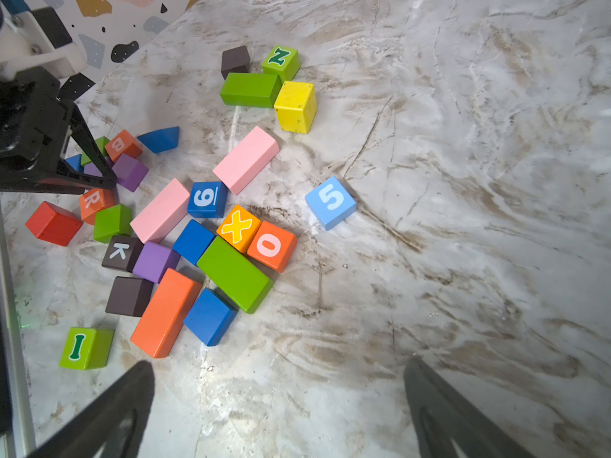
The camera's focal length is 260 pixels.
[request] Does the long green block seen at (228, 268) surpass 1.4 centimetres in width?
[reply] yes
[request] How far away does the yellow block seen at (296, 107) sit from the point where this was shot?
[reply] 22.3 centimetres
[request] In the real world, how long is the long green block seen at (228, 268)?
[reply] 6.0 centimetres
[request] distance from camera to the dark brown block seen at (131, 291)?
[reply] 21.8 centimetres
